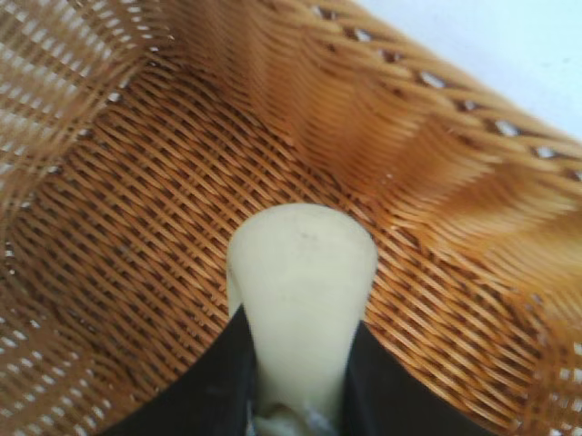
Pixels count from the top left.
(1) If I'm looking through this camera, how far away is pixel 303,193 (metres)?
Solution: 0.191
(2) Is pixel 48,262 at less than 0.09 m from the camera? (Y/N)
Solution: N
